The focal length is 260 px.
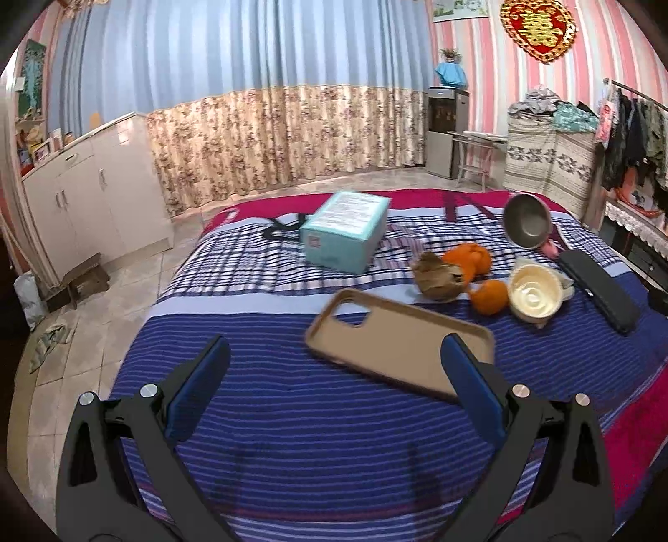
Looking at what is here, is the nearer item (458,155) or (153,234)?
(153,234)

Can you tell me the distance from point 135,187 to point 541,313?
6.304ft

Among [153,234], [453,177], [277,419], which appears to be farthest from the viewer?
[453,177]

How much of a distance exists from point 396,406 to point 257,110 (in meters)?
2.29

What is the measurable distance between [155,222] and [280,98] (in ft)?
4.68

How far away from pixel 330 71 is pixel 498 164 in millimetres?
1831

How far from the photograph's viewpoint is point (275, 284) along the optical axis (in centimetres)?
26.1

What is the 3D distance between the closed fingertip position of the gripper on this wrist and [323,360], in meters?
0.07

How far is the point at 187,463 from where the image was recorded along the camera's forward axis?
109 millimetres

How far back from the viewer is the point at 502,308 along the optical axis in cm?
20.6

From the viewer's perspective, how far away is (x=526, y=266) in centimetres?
21.2

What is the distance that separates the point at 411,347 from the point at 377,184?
2.31 meters

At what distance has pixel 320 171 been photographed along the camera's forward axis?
7.953 feet

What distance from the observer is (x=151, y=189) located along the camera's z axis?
1.37m

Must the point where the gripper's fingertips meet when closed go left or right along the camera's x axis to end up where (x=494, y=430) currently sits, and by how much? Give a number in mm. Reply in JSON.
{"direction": "right", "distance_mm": 48}

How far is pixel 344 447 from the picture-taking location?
12.9 centimetres

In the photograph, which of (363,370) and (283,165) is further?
(283,165)

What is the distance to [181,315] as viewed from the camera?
0.22 meters

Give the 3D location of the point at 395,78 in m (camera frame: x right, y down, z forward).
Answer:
(0.651, -1.977, 2.148)

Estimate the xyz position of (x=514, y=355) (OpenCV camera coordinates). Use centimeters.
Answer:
(15.3, 7.6, 17.0)

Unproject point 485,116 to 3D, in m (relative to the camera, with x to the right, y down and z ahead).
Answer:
(1.610, -1.577, 2.061)

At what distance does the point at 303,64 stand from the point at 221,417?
97.87 inches

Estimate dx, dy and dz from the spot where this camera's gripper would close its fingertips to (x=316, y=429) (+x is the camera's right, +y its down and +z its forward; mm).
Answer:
(-11, 71, 10)

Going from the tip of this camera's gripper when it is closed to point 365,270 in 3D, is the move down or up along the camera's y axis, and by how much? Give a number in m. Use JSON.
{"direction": "up", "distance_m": 0.029}

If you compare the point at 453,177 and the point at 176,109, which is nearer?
the point at 176,109

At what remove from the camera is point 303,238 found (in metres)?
0.28

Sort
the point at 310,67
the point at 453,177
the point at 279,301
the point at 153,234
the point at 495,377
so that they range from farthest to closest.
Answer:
the point at 453,177
the point at 310,67
the point at 153,234
the point at 279,301
the point at 495,377
